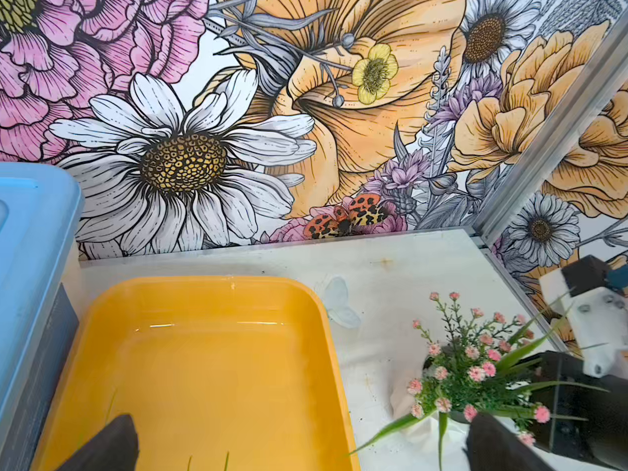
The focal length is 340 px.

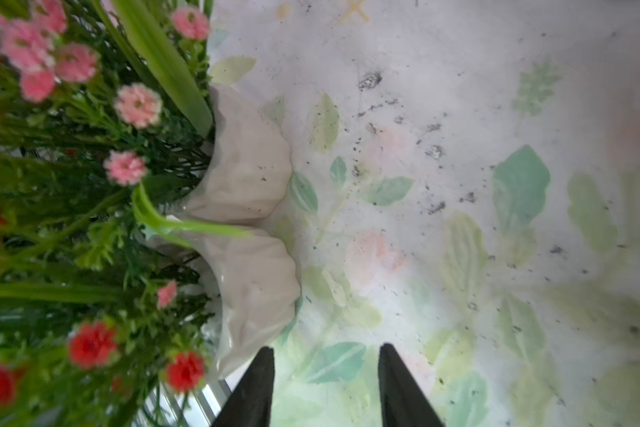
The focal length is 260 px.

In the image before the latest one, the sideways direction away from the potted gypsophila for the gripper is left.
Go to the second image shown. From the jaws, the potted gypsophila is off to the left as seen in the photo.
